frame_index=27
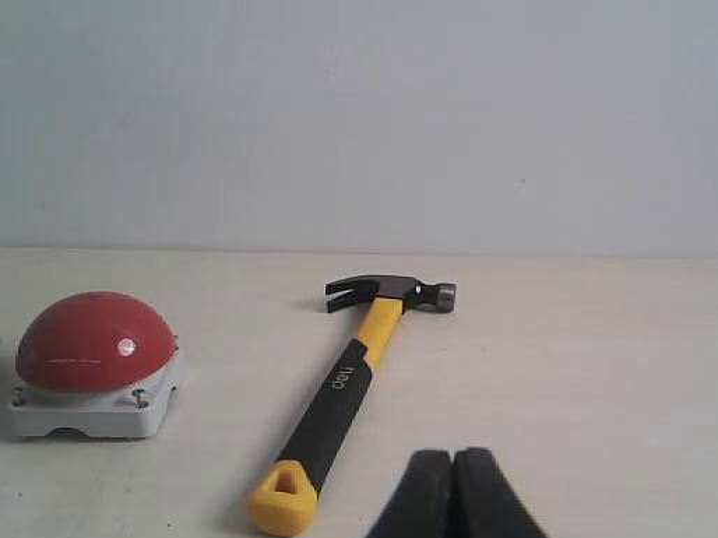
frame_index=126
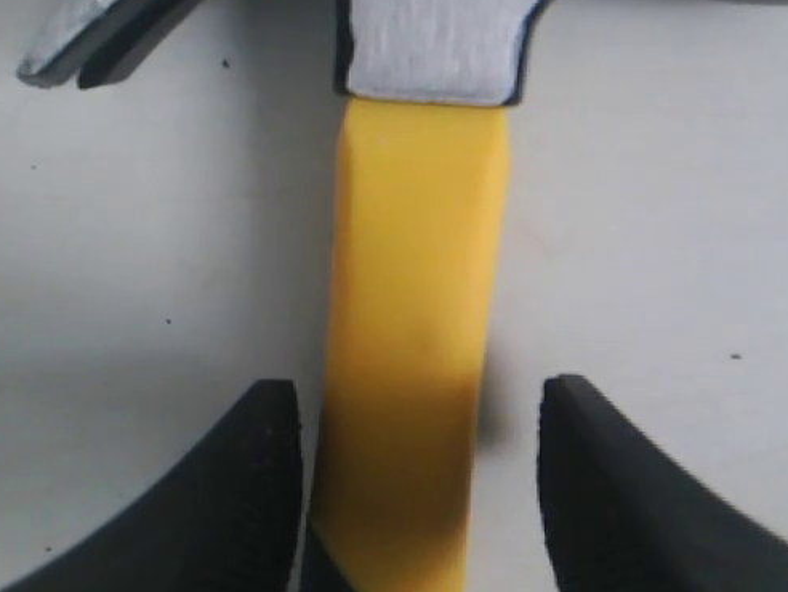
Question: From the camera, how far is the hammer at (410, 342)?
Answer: Roughly 10.9 cm

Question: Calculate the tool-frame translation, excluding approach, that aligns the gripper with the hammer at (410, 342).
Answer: 0.2 cm to the left, 1.9 cm up

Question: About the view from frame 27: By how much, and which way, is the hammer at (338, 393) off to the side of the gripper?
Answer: 6.4 cm to the left

